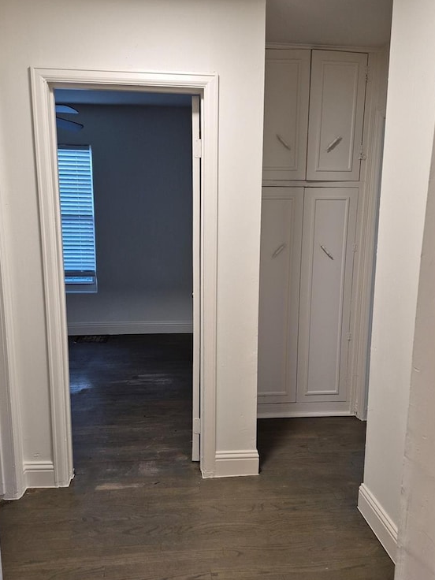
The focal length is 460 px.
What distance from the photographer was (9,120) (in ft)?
7.02

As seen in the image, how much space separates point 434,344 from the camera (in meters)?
0.98

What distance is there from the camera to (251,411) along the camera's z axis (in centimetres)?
252

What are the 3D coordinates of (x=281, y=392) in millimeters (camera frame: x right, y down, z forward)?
(458, 734, 3252)

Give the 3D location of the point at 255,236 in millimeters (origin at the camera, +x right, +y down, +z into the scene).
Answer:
(198, -280, 2368)

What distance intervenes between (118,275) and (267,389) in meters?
2.78

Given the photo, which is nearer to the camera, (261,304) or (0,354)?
(0,354)

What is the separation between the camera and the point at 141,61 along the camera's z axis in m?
2.17

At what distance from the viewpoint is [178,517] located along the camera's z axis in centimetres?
219

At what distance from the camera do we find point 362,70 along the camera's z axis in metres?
2.95

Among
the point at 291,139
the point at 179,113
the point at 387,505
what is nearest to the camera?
the point at 387,505

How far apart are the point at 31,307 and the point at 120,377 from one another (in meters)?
1.85

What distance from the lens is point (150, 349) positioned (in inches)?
190

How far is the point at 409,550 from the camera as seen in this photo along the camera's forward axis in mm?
1066

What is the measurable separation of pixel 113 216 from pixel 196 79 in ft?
10.8

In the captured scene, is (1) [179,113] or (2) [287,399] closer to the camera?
(2) [287,399]

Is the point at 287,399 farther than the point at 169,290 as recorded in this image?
No

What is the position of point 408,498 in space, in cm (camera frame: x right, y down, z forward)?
(45, 49, 107)

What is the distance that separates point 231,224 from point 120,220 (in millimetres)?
3225

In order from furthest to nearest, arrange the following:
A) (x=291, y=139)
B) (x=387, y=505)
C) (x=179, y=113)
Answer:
(x=179, y=113) > (x=291, y=139) > (x=387, y=505)

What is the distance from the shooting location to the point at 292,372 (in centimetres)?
323

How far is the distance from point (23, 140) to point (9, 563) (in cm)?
186

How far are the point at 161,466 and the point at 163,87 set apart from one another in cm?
204
